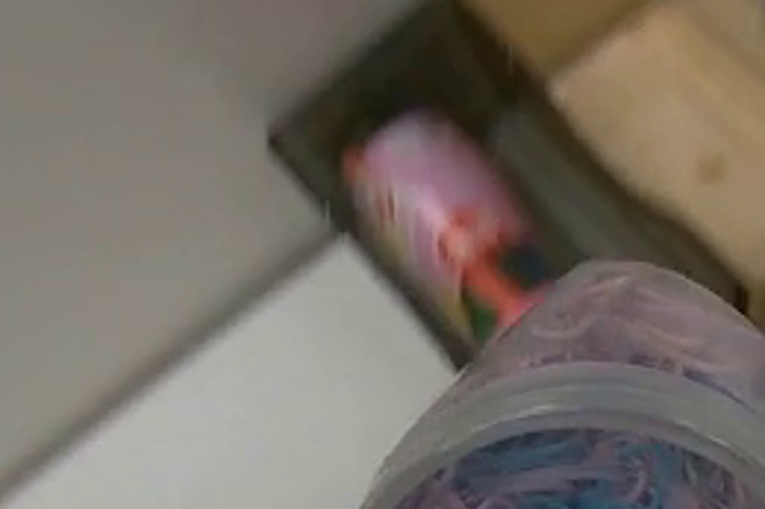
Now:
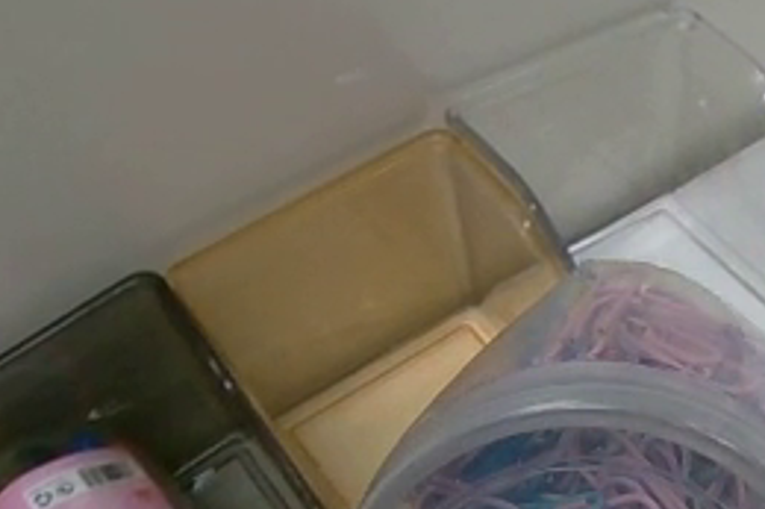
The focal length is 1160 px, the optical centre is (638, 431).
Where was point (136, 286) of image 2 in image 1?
[437, 4]
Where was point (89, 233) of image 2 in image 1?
out of view
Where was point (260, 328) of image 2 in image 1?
[513, 26]
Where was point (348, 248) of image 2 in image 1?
out of view
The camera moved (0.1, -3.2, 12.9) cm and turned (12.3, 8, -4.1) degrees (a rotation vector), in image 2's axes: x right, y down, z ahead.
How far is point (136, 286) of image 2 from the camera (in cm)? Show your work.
Same point in image 1: (437, 4)
Lens distortion: small
Corrected for the turn = (437, 4) rotated by (-12.3, -8, 4.1) degrees = (303, 243)
Disparity in x = 303 − 136 = 167 px
Pixels from centre = 303 − 638 = -335 px
Depth = (focal length × move right − pixels from centre × move ahead) ÷ disparity = (1160 × 0.1 − (-335) × 12.9) ÷ 167 = (116 − (-4321.5)) ÷ 167 = 4437.5 ÷ 167 = 26.6 cm
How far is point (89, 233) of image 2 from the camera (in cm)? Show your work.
Same point in image 1: out of view, so can't triangulate
Depth ≈ 24.7 cm
